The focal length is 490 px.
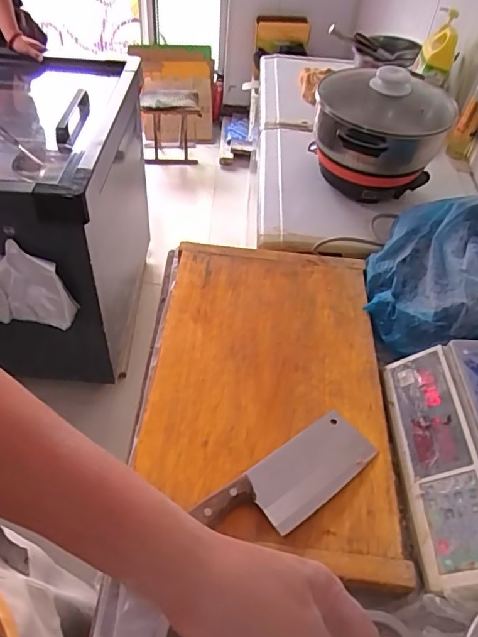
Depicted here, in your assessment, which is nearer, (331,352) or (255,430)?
(255,430)

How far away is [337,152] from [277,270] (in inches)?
12.18

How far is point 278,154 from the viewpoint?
128.7 centimetres

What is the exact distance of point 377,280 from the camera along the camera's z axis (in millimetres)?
914

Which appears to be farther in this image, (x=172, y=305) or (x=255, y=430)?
(x=172, y=305)

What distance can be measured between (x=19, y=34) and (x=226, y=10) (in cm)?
125.4

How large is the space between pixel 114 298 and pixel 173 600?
4.825 feet

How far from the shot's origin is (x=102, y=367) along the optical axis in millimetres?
1683

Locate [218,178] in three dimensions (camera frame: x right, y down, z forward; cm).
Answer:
(-11.2, -77.6, 269.1)

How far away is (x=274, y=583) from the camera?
0.963ft

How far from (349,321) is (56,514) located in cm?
65.3

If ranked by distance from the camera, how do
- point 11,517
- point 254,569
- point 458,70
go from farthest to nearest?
point 458,70, point 11,517, point 254,569

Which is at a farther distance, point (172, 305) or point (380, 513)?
point (172, 305)

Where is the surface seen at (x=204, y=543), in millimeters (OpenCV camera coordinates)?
(-21, 138, 300)

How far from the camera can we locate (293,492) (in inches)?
24.99

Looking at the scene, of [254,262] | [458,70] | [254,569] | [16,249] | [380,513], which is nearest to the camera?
[254,569]

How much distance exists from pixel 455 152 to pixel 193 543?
1327mm

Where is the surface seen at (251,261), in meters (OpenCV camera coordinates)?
(0.024, -0.111, 0.943)

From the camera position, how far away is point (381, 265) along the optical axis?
0.903 m

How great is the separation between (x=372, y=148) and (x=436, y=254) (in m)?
0.248

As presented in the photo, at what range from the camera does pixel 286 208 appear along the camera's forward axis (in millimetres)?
1275

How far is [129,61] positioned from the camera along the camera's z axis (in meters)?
1.564

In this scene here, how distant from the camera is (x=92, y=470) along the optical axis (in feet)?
1.047
